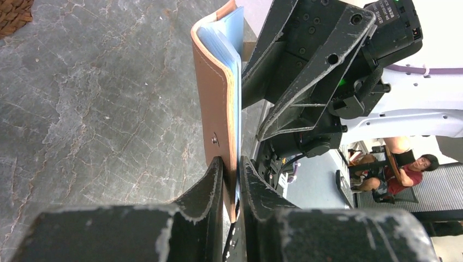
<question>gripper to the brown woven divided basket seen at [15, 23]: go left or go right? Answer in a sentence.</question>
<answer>The brown woven divided basket lies to the gripper's left.</answer>
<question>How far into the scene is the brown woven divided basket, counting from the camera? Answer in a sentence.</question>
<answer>The distance from the camera to the brown woven divided basket is 19.2 cm.</answer>
